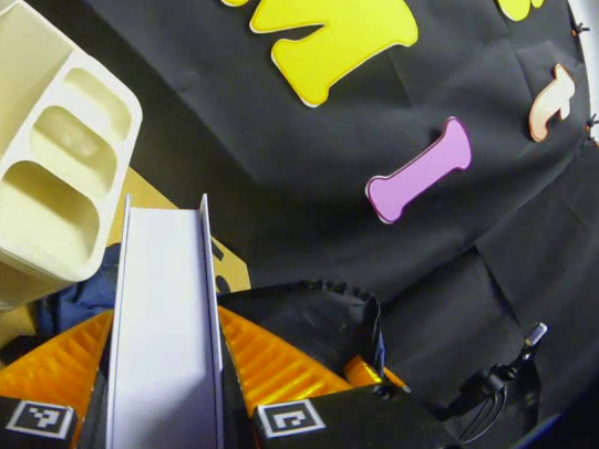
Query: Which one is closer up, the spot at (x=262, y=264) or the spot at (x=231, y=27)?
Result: The spot at (x=231, y=27)
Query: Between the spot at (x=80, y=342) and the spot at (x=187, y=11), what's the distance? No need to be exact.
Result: ~21 in
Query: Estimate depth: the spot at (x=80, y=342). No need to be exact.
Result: ~4 in
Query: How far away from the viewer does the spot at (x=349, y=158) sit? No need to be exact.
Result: ~28 in
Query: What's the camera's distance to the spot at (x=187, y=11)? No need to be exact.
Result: ~17 in
